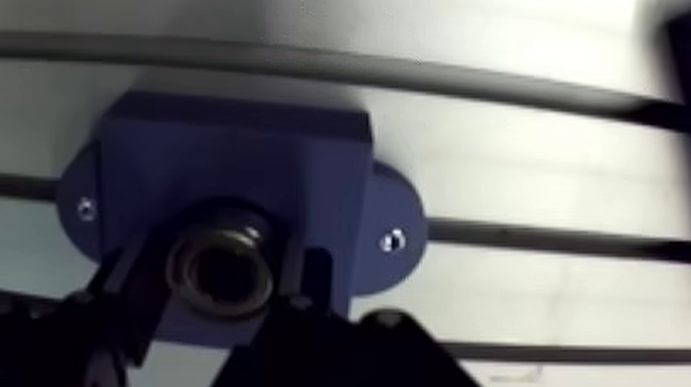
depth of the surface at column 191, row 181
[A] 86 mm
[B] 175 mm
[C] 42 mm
[B]
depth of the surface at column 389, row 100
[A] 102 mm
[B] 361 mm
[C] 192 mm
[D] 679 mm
[C]
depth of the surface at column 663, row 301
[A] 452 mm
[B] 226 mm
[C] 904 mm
[B]
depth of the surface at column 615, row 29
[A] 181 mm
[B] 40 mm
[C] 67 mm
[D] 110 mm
[A]
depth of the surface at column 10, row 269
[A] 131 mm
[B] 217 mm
[B]
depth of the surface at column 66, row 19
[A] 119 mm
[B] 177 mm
[B]
